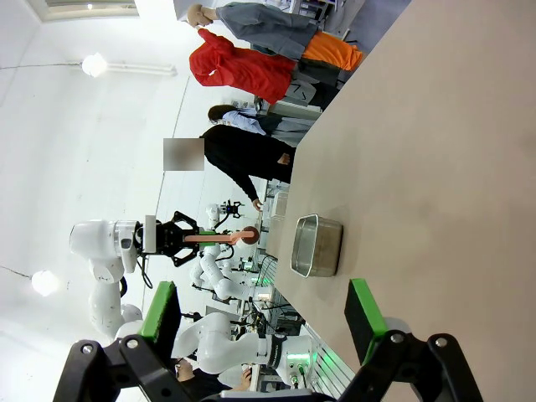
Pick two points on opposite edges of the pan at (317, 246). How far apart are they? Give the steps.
Physical size ≈ 11.4 cm
Edge pixels: (312, 276), (321, 217)
Size in pixels = √((321 − 312)² + (276 − 217)²) = 60 px
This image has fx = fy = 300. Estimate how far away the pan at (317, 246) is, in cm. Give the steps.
Distance from the camera = focal length × physical size ÷ size in pixels = 300 × 11.4 ÷ 60 = 57.0 cm
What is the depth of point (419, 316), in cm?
29.4
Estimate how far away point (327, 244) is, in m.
0.558
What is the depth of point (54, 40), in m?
3.320
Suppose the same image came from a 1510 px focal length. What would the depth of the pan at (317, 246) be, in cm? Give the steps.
Distance from the camera = focal length × physical size ÷ size in pixels = 1510 × 11.4 ÷ 60 = 286.9 cm
